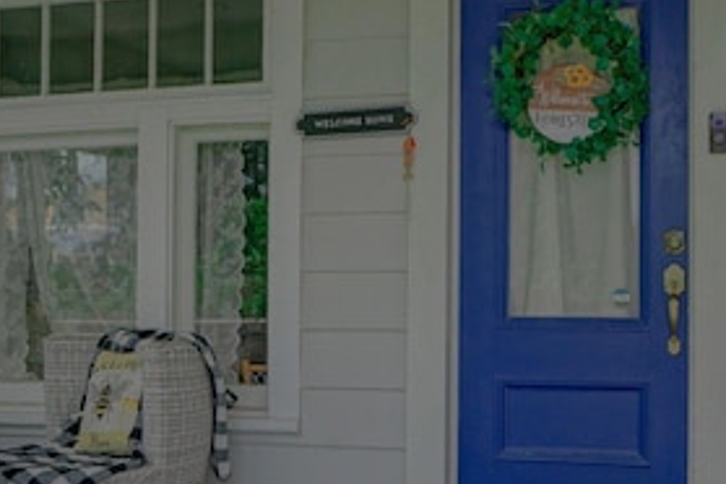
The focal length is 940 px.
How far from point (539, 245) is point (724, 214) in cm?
67

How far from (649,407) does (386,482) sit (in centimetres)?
100

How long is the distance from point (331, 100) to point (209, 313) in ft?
3.19

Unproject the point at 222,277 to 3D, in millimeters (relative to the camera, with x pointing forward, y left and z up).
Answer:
(3814, 539, -145)

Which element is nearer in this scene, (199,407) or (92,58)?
(199,407)

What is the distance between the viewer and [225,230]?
3.82 meters

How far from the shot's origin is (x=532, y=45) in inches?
131

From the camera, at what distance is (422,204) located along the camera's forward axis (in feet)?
11.2

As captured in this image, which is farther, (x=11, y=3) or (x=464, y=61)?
(x=11, y=3)

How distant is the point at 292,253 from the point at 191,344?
50 cm

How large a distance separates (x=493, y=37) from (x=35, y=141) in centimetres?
194

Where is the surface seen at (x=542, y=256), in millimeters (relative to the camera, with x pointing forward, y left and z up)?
(3373, -659, -52)

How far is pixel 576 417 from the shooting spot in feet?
10.7

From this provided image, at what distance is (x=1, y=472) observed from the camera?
10.0 ft

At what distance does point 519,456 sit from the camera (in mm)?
3307

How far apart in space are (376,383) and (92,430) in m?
0.99

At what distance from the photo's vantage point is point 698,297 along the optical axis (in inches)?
121

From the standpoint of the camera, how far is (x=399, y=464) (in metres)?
3.40

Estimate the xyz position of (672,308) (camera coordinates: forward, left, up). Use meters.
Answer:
(3.13, -1.08, -0.23)

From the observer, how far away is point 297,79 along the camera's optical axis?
3636 mm

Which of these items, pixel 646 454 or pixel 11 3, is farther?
pixel 11 3
